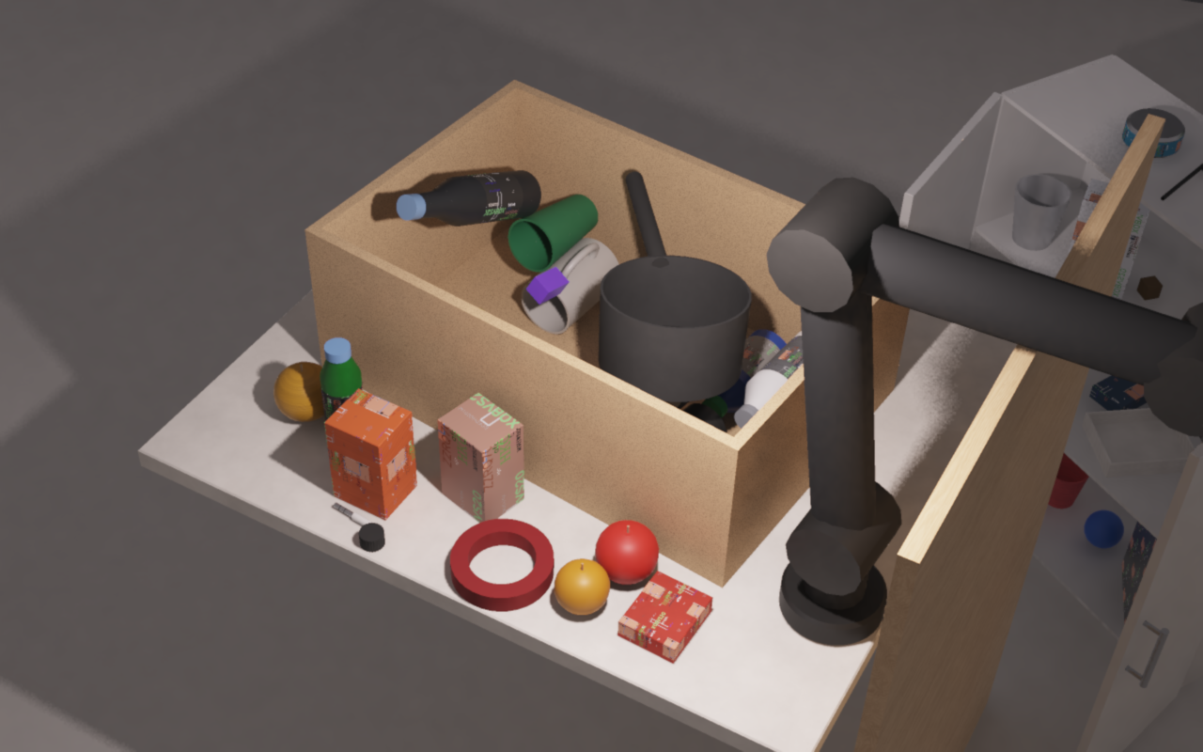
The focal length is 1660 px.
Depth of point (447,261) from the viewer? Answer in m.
2.22
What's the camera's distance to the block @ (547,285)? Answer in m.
2.06
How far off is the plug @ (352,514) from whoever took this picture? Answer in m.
1.91
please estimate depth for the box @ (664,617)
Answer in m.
1.79
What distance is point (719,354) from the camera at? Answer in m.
1.83
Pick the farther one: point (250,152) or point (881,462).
point (250,152)
